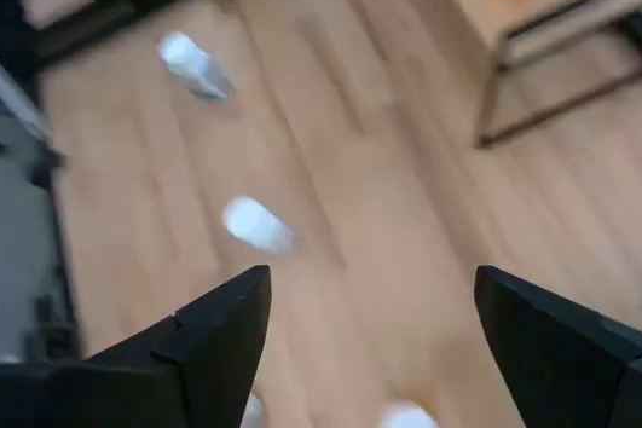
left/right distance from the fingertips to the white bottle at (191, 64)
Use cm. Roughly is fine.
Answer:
19 to the left
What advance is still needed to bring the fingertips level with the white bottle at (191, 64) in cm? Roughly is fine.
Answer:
40
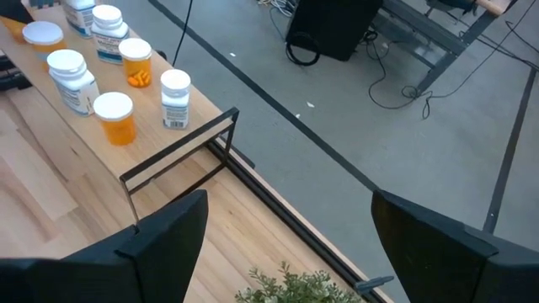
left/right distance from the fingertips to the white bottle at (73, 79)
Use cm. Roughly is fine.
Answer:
26 to the left
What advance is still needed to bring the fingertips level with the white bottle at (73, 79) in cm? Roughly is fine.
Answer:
27
